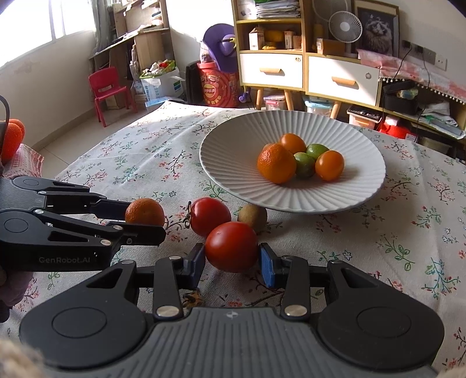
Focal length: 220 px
With the small brown oval fruit at x=251, y=214 as the goal, is the required motion of the small orange tomato at x=331, y=163 to the left or to the right in the image?
=> left
Which is it in the photo: is the white ribbed plate at x=230, y=150 to the left or to the right of the small orange tomato at x=331, y=163?
=> left
Would the orange fruit at x=275, y=162 be too wide to fit between fingers spread 2.5 centimeters apart?
=> yes
the spot where the orange fruit at x=275, y=162 is: what camera-relative move (left/right, up/down, forward/back) gets the white ribbed plate at x=230, y=150 there? In cm, please. Count left and down and forward as positive.
=> [-4.5, 2.1, -4.2]
